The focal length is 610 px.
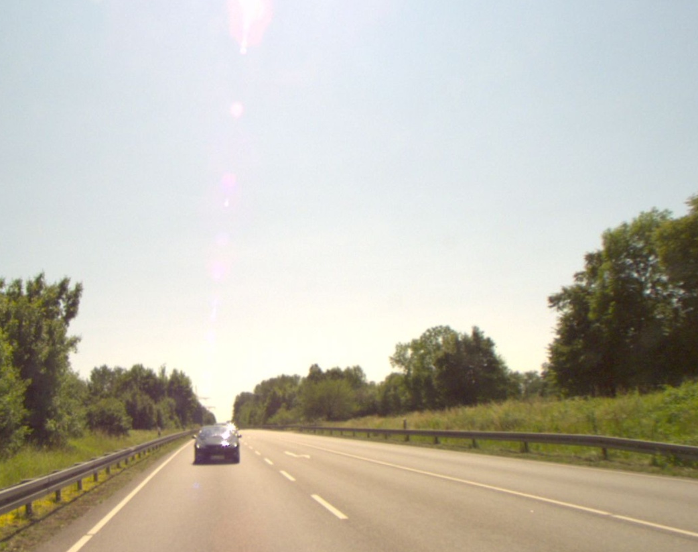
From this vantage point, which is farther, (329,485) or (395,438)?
(395,438)

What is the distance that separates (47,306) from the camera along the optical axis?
74.0 feet

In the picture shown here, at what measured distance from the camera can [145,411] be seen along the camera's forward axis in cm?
6569

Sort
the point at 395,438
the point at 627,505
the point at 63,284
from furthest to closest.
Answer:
the point at 395,438 → the point at 63,284 → the point at 627,505

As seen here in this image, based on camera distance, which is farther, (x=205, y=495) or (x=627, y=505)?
(x=205, y=495)

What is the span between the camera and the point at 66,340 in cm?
2186

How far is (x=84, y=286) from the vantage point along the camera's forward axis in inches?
975

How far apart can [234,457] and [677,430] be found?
13594 millimetres

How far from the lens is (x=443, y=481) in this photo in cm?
1451

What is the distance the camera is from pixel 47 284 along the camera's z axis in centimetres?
2367

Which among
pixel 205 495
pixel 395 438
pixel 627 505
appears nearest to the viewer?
pixel 627 505

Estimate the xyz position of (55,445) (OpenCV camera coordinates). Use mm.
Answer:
(-11398, 6281, 21204)

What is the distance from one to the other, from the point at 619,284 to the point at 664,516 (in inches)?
1237

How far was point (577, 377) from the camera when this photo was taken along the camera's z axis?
4295cm

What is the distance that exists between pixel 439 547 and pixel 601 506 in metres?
4.51

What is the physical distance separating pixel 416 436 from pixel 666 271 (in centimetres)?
1472

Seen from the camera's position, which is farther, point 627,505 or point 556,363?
point 556,363

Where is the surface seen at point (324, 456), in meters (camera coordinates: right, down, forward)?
(-1.03, 7.09, 23.99)

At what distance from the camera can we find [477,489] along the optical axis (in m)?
13.0

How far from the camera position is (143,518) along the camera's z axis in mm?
9342

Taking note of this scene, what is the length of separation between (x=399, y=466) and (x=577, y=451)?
653 centimetres

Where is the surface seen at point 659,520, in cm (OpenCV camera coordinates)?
(431, 355, 944)

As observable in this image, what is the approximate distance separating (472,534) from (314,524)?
2242 millimetres
